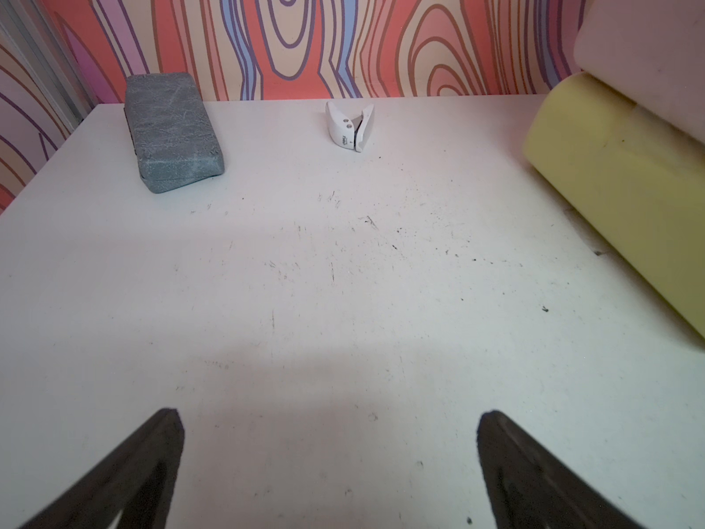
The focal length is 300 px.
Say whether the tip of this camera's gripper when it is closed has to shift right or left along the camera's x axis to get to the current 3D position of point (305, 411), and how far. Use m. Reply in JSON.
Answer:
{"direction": "left", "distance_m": 0.020}

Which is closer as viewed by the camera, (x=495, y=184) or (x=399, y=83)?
(x=495, y=184)

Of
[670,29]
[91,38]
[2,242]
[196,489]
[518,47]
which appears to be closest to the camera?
[196,489]

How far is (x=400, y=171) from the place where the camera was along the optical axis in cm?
28.7

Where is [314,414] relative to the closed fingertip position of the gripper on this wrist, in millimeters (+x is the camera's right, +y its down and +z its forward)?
(-15, 26, 62)

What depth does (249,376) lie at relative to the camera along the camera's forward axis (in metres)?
0.168

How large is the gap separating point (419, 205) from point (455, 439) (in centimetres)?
16.8

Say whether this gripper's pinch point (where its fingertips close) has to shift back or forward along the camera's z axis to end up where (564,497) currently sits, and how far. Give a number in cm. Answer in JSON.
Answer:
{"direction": "back", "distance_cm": 2.9}

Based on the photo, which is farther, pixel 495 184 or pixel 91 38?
pixel 91 38

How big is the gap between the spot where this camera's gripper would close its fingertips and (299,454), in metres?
0.068

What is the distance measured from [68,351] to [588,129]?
37.2 centimetres

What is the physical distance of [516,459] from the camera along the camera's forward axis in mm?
82

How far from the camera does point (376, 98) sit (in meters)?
0.407

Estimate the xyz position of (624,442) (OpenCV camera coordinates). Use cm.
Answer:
(13.8, 8.5, 16.0)

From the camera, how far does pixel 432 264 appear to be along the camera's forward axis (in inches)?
8.75

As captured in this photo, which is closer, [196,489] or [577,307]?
[196,489]

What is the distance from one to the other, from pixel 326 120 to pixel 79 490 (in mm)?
340

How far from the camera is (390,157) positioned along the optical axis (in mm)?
299

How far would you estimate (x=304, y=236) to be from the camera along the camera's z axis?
0.233 m

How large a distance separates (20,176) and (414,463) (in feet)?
1.441

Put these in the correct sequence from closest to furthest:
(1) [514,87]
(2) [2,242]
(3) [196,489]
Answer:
(3) [196,489]
(2) [2,242]
(1) [514,87]

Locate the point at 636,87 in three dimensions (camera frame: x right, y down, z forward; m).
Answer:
(0.173, -0.102, 0.188)

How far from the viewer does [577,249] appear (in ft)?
0.778

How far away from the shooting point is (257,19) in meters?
0.331

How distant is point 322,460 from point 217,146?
24.8cm

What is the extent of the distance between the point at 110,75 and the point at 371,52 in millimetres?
324

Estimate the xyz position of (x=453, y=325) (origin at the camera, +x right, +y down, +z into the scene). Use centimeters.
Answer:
(6.4, 3.6, 19.4)
